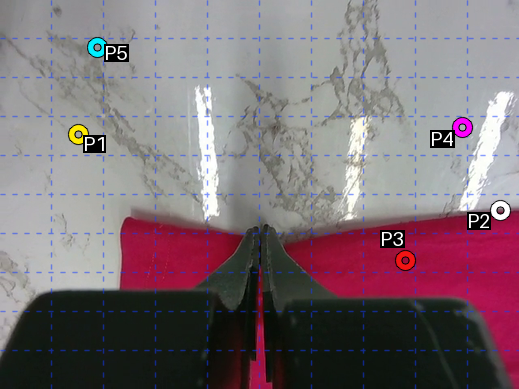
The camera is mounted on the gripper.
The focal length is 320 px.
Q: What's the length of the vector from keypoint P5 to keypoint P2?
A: About 7.3 inches.
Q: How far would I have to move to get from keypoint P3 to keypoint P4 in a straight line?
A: About 2.6 inches.
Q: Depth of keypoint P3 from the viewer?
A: About 6.0 inches.
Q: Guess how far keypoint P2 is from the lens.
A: About 5.7 inches.
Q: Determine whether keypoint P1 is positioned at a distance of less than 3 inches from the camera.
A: No.
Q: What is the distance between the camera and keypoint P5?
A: About 4.7 inches.
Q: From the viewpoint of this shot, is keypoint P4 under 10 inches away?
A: Yes.
